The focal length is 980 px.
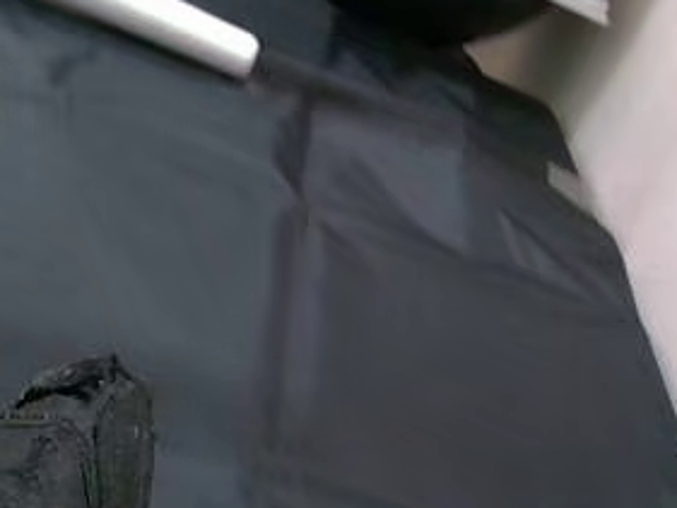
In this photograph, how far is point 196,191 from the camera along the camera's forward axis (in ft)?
1.316

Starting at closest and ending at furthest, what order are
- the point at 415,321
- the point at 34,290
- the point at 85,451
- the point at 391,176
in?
the point at 85,451, the point at 34,290, the point at 415,321, the point at 391,176

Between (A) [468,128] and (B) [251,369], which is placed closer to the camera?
(B) [251,369]

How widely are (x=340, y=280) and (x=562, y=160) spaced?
296mm

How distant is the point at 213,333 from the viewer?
330mm

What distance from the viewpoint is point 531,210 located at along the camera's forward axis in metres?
0.538

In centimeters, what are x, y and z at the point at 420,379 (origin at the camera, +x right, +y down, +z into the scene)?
(3.1, 4.6, 36.0)

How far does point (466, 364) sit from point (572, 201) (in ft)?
0.763

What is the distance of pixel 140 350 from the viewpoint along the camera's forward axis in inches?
12.09

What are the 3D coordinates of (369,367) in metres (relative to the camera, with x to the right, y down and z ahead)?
(0.012, 0.041, 0.354)

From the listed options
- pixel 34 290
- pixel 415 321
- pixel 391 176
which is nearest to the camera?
pixel 34 290

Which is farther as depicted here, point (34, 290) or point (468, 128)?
point (468, 128)

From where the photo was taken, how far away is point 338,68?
59.2 centimetres

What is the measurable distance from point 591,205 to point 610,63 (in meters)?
0.120

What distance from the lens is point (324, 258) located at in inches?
15.80

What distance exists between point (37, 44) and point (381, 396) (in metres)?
0.232

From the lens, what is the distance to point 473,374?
378 mm

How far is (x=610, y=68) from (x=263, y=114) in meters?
0.278

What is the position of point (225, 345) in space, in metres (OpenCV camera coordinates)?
(-0.037, 0.031, 0.327)

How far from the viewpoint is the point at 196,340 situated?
1.058 ft

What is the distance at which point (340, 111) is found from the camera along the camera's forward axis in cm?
53.7

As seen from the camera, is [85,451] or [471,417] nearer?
[85,451]

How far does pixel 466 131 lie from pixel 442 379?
0.877 ft
